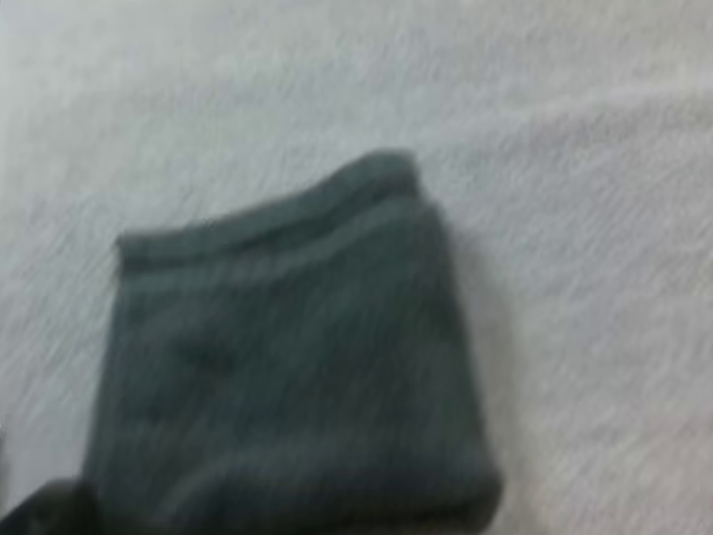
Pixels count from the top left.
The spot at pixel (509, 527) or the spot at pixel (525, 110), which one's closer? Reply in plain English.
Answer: Going with the spot at pixel (509, 527).
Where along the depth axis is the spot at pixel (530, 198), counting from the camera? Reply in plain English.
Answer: I'd say 0.430 m.
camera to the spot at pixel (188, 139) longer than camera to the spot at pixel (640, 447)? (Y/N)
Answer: Y
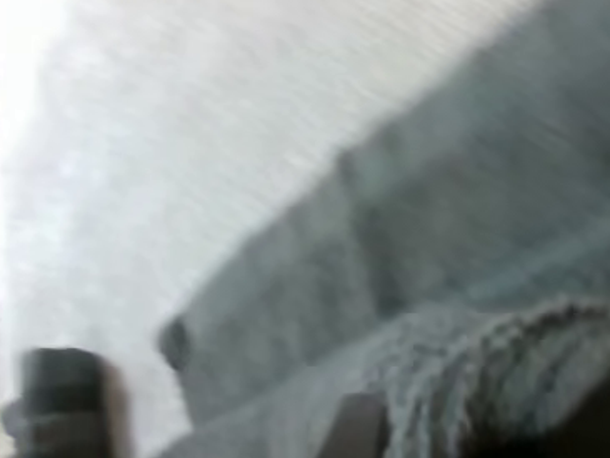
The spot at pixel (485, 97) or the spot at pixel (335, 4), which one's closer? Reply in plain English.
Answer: Going with the spot at pixel (485, 97).
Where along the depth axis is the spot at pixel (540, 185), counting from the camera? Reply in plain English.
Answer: I'd say 0.203 m.
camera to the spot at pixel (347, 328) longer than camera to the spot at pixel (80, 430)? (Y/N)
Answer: N
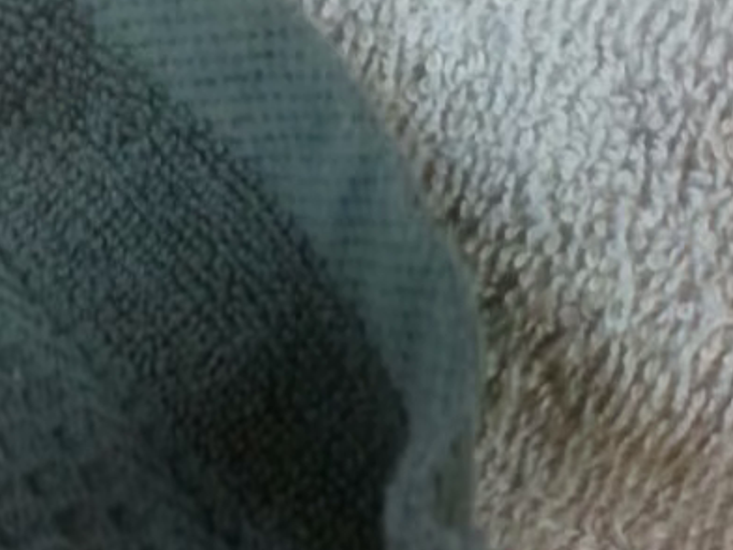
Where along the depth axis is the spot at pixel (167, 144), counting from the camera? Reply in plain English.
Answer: I'd say 0.134 m.
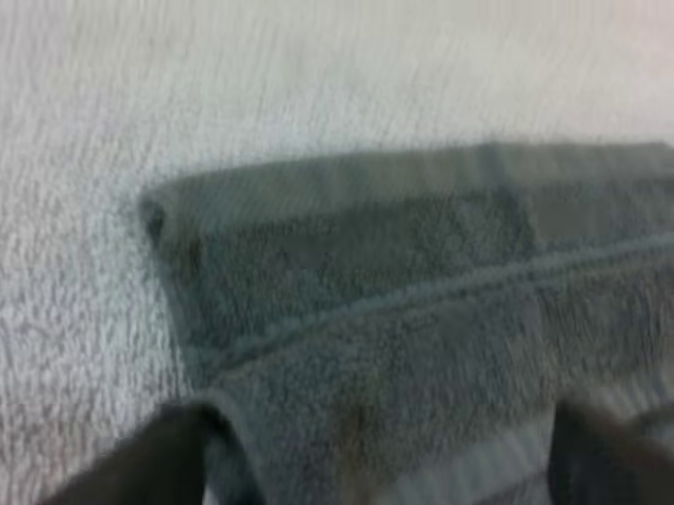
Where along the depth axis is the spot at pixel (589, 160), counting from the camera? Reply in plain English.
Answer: I'd say 0.183 m.
